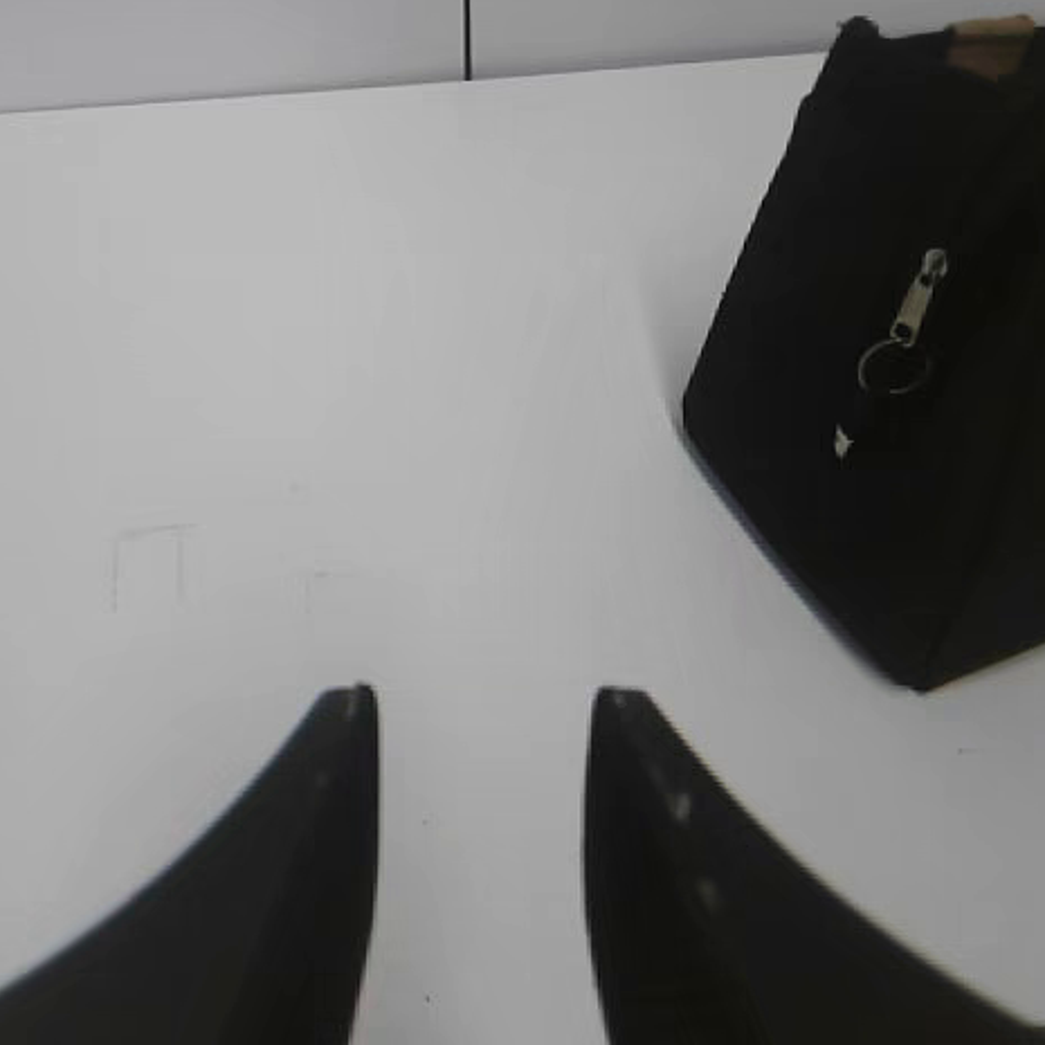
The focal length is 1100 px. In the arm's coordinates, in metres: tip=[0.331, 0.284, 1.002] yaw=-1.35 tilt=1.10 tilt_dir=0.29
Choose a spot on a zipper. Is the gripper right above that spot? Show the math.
Zipper: at (913, 324)
Going straight down, the gripper lands: below the picture
Offset right in the picture: about 0.111 m
Offset up in the picture: about 0.184 m
Picture right, in the arm's axes = (cos(yaw), sin(yaw)) = (cos(-1.35), sin(-1.35)) = (0.219, -0.976)
Picture up, in the arm's axes = (-sin(yaw), cos(yaw)) = (0.976, 0.219)
Move = offset right * picture right + offset up * picture up = 0.111 * (0.219, -0.976) + 0.184 * (0.976, 0.219) = (0.204, -0.068) m
New position = tip + move = (0.331, 0.284) + (0.204, -0.068) = (0.535, 0.216) m
Distance to move = sqrt(0.204^2 + (-0.068)^2) = 0.215 m
Lined up (within 0.02 m)? 0.215 >= 0.02, so no
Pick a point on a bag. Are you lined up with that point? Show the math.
Bag: at (951, 392)
Going straight down, the gripper lands: below the picture
Offset right in the picture: about 0.119 m
Offset up in the picture: about 0.168 m
Picture right, in the arm's axes = (cos(yaw), sin(yaw)) = (cos(-1.35), sin(-1.35)) = (0.219, -0.976)
Picture up, in the arm's axes = (-sin(yaw), cos(yaw)) = (0.976, 0.219)
Move = offset right * picture right + offset up * picture up = 0.119 * (0.219, -0.976) + 0.168 * (0.976, 0.219) = (0.190, -0.079) m
New position = tip + move = (0.331, 0.284) + (0.190, -0.079) = (0.521, 0.205) m
Distance to move = sqrt(0.190^2 + (-0.079)^2) = 0.206 m
Lined up (within 0.02 m)? 0.206 >= 0.02, so no
